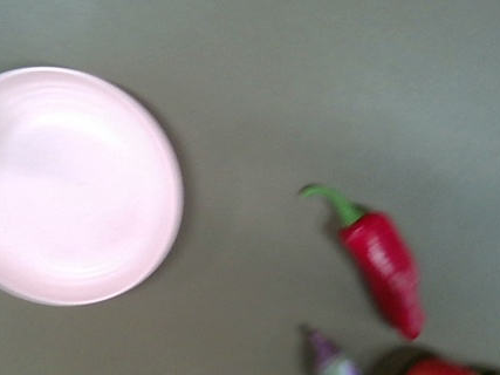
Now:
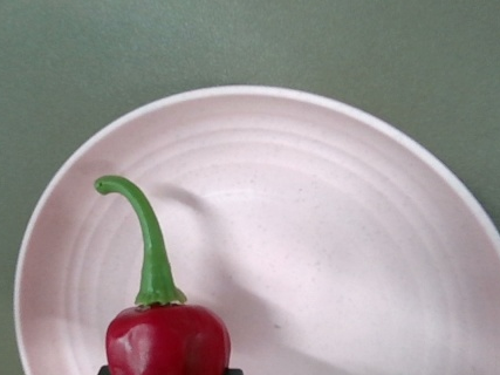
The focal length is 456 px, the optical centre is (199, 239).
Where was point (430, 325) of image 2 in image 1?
[144, 171]
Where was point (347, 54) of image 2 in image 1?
[89, 45]
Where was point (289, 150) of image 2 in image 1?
[67, 93]
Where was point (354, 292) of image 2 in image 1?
[110, 160]
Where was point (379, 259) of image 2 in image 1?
[118, 143]
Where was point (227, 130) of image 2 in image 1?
[35, 85]
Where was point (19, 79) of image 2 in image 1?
out of view
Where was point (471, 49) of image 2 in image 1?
[141, 43]
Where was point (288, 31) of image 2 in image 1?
[59, 33]
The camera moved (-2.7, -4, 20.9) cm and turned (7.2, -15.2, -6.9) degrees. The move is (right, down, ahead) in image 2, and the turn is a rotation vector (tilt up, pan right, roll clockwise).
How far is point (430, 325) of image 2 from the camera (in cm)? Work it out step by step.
Same point in image 1: (144, 171)
Lens distortion: small
Corrected for the turn = (144, 171) rotated by (-7.2, 15.2, 6.9) degrees = (271, 230)
Disparity in x = 271 - 430 = -159 px
Pixels from centre = 271 - 199 = 72 px
Depth = (focal length × move right - pixels from centre × move ahead) / disparity = (456 × (-2.7) - 72 × 20.9) / (-159) = (-1231.2 - 1504.8) / (-159) = -2736 / (-159) = 17.2 cm
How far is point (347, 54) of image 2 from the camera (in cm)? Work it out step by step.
Same point in image 1: (89, 45)
Lens distortion: small
Corrected for the turn = (89, 45) rotated by (-7.2, 15.2, 6.9) degrees = (233, 109)
Disparity in x = 233 - 347 = -114 px
Pixels from centre = 233 - 199 = 34 px
Depth = (focal length × move right - pixels from centre × move ahead) / disparity = (456 × (-2.7) - 34 × 20.9) / (-114) = (-1231.2 - 710.6) / (-114) = -1941.8 / (-114) = 17.0 cm
